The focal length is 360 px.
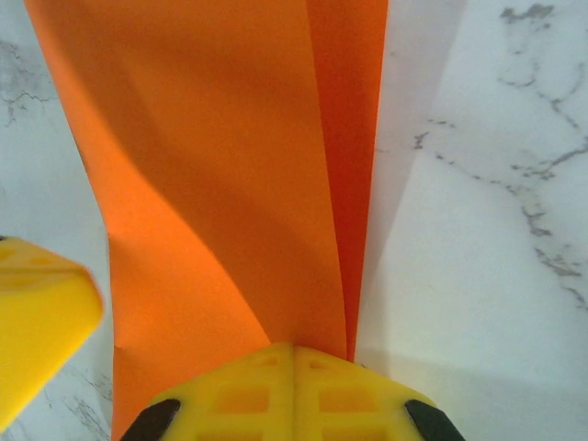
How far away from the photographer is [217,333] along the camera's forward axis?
0.10 meters

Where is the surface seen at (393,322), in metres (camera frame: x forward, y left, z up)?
(0.076, -0.021, -0.021)

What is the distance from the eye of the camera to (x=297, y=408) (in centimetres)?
6.1

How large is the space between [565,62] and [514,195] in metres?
0.02

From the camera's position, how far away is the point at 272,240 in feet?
0.28

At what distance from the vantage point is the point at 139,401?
0.427ft

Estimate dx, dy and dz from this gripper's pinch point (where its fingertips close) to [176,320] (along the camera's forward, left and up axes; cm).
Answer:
(1.7, 3.6, 0.6)

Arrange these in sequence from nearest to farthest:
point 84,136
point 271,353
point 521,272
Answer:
point 521,272, point 271,353, point 84,136

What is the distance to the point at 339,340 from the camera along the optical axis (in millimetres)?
81

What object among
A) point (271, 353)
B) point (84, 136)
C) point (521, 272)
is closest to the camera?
point (521, 272)

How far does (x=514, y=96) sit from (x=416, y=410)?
0.178 feet

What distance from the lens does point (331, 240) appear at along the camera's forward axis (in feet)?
0.25

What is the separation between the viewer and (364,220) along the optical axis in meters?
0.07

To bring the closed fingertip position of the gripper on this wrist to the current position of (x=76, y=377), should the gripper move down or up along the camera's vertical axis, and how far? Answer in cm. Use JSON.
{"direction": "down", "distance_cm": 3.7}

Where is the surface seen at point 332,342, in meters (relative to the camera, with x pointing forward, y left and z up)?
(0.082, -0.009, -0.027)

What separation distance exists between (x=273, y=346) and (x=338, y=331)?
17 mm

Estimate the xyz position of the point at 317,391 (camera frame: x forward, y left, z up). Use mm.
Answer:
(68, -4, -32)

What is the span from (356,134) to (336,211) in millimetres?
16

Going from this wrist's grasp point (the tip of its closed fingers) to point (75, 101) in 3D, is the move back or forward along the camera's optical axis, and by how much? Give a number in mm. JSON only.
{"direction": "forward", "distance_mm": 18}

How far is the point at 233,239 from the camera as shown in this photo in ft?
0.30

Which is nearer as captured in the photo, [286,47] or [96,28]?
[286,47]

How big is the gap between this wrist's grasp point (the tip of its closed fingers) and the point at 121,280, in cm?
6.7

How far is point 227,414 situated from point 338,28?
7.1 centimetres

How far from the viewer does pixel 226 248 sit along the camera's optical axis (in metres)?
0.09

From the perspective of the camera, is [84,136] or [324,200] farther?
[84,136]

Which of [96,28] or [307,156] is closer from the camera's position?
[307,156]

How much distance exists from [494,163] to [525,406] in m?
0.04
